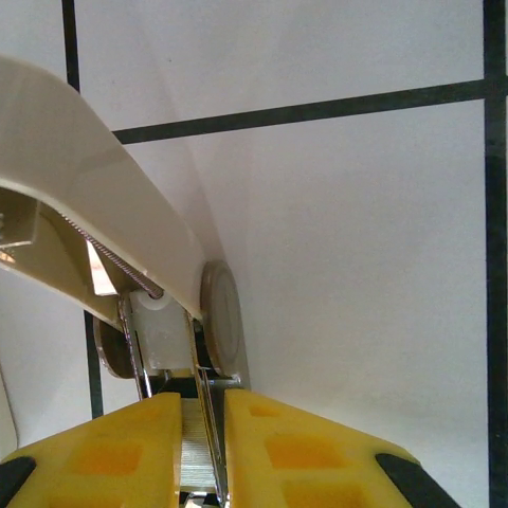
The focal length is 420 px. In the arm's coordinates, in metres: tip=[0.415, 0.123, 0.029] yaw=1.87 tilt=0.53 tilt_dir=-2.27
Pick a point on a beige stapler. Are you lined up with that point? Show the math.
Beige stapler: pixel (67, 160)
Where the gripper would land: (202, 412)
Offset right in the picture ≈ 0.000 m
Offset up in the picture ≈ 0.047 m
Picture right, in the arm's axes = (cos(yaw), sin(yaw)) = (cos(1.87), sin(1.87)) = (-0.295, 0.956)
Picture up, in the arm's axes = (-sin(yaw), cos(yaw)) = (-0.956, -0.295)
Move = offset right · picture right + offset up · picture up = 0.000 · (-0.295, 0.956) + 0.047 · (-0.956, -0.295) = (-0.045, -0.014) m
Goal = tip + move = (0.415, 0.123) + (-0.045, -0.014) = (0.370, 0.109) m
Distance to move = √((-0.045)² + (-0.014)²) = 0.047 m
Lined up (within 0.02 m)? 0.047 ≥ 0.02, so no
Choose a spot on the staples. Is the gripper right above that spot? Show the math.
Staples: pixel (196, 453)
Where the gripper would land: (202, 412)
Offset right in the picture ≈ -0.002 m
Offset up in the picture ≈ -0.010 m
Picture right, in the arm's axes = (cos(yaw), sin(yaw)) = (cos(1.87), sin(1.87)) = (-0.295, 0.956)
Picture up, in the arm's axes = (-sin(yaw), cos(yaw)) = (-0.956, -0.295)
Move = offset right · picture right + offset up · picture up = -0.002 · (-0.295, 0.956) + (-0.010) · (-0.956, -0.295) = (0.010, 0.001) m
Goal = tip + move = (0.415, 0.123) + (0.010, 0.001) = (0.425, 0.124) m
Distance to move = √(0.010² + 0.001²) = 0.010 m
Lined up (within 0.02 m)? 0.010 < 0.02, so yes
